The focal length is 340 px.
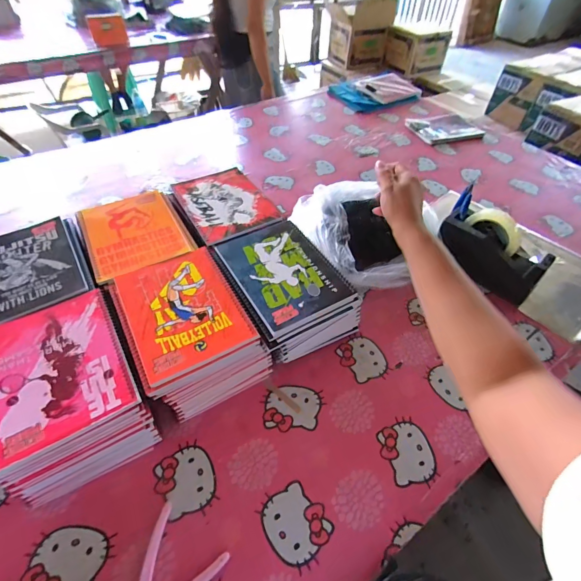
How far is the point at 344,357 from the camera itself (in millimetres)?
572

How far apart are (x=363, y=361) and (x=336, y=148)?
721mm

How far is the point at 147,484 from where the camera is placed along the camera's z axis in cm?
44.3

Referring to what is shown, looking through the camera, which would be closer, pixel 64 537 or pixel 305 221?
pixel 64 537

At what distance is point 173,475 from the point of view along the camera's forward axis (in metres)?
0.449

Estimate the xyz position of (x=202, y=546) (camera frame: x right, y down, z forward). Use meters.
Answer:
(-0.106, 0.306, 0.404)

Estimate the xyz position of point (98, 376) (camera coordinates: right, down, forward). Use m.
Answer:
(-0.236, 0.106, 0.413)

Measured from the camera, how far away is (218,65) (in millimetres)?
1716

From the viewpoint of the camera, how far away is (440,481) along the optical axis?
458 mm

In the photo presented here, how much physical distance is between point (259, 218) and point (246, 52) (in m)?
1.399

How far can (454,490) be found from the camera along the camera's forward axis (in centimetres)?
44.8

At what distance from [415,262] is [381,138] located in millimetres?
808

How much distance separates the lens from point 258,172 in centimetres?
93.4

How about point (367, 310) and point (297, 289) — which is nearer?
point (297, 289)

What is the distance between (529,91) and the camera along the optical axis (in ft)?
6.402

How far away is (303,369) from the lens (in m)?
0.551

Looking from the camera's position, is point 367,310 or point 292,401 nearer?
point 292,401

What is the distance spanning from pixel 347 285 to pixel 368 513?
0.308m

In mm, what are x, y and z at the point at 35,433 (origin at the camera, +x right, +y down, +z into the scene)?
(-281, 157, 372)

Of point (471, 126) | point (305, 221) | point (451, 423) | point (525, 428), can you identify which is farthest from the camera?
point (471, 126)

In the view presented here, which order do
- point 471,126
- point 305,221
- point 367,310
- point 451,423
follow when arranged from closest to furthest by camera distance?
point 451,423 → point 367,310 → point 305,221 → point 471,126

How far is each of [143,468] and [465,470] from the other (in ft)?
1.439

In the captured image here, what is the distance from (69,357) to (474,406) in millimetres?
478
